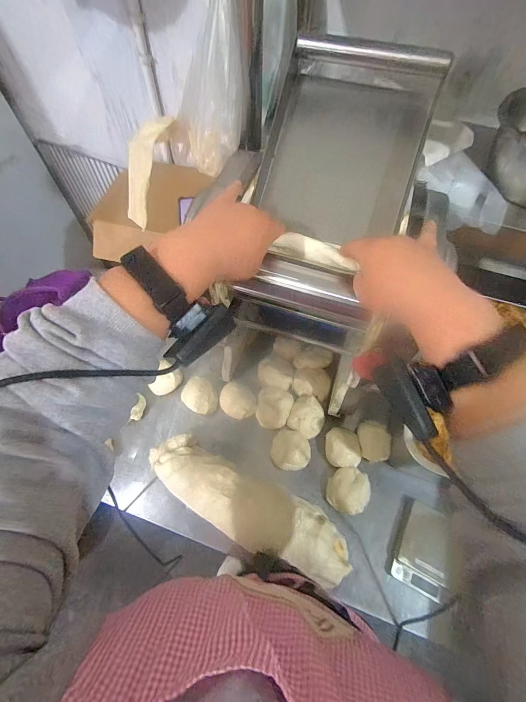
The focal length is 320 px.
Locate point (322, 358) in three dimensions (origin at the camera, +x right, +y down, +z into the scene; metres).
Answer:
(0.118, 0.016, 0.634)

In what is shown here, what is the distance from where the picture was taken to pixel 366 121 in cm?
40.5

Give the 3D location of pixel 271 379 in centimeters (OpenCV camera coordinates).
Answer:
(1.7, 5.8, 64.0)

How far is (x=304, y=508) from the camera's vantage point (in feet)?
1.65

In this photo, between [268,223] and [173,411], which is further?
[173,411]

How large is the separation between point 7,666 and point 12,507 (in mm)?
76

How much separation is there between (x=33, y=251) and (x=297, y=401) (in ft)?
3.66

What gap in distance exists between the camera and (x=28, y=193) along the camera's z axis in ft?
3.40

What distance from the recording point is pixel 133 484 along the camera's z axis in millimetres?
578

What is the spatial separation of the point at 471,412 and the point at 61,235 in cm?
140.9

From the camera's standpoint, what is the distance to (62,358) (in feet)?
0.75

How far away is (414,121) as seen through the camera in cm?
38.7

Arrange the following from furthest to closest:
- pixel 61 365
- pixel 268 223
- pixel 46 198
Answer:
1. pixel 46 198
2. pixel 268 223
3. pixel 61 365

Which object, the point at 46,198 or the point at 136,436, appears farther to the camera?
the point at 46,198

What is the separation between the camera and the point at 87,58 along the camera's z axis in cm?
75.5

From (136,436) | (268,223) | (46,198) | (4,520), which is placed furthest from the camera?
(46,198)

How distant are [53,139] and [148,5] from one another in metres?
0.56

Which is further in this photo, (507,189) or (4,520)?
(507,189)

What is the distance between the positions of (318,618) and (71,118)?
49.16 inches

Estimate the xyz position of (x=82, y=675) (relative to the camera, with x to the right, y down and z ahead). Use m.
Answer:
(-0.104, 0.188, 0.185)

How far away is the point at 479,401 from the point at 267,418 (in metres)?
0.42

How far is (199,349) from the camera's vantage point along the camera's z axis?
11.39 inches

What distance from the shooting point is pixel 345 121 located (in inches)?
16.16
